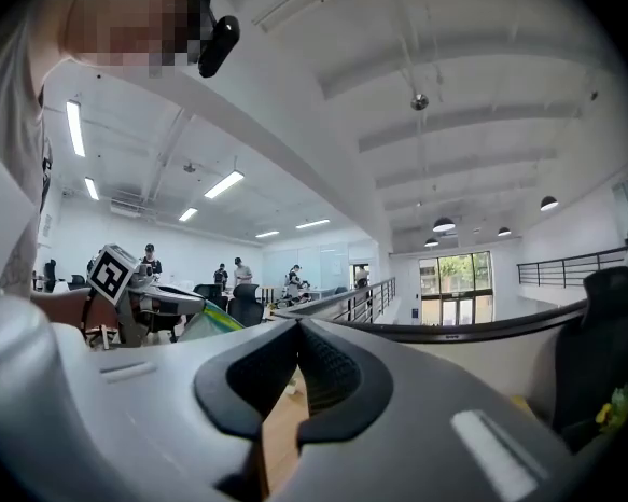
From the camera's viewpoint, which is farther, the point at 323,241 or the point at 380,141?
the point at 323,241

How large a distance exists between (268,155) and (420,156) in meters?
3.67

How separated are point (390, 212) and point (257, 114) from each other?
18.890 feet

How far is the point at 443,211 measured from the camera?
17.798 feet

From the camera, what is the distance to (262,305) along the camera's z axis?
53.68 inches

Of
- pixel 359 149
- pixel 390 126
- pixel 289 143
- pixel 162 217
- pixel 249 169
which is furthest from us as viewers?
pixel 162 217

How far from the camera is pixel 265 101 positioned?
85.8 centimetres

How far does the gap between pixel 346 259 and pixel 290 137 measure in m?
4.90

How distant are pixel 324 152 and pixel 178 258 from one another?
19.142ft

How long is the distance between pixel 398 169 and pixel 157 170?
579.6 cm

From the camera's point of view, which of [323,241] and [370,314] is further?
[323,241]

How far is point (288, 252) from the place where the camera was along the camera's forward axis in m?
6.54

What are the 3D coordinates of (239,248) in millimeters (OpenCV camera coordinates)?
(-3184, -99, 6544)

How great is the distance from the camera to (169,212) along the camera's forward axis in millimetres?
4222

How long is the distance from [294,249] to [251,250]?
6.789ft

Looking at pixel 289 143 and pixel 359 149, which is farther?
pixel 359 149

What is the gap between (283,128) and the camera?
3.352ft

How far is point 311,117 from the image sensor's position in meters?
1.44

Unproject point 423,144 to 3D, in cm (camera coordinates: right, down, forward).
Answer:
(235.4, -218.1, 270.0)

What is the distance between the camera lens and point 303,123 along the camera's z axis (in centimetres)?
127.3

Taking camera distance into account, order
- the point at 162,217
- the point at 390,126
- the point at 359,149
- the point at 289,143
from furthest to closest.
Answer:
the point at 162,217 → the point at 359,149 → the point at 390,126 → the point at 289,143

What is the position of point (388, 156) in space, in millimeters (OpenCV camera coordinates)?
(1703, -2090, 3185)

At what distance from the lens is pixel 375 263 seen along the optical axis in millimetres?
5162
